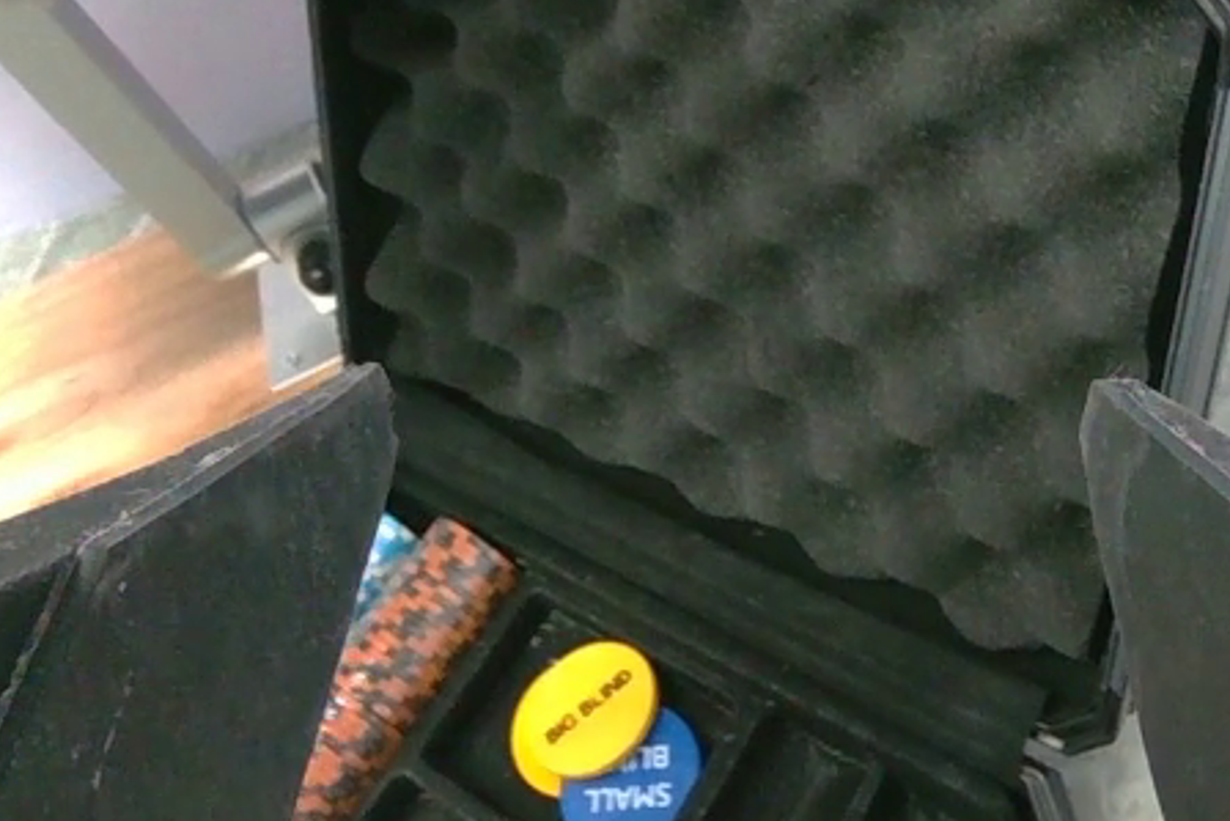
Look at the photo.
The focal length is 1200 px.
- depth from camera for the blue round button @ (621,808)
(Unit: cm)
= 38.3
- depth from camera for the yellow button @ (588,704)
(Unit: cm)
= 40.6
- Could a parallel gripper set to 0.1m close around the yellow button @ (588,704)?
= Yep
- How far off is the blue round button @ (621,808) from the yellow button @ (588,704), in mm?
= 37
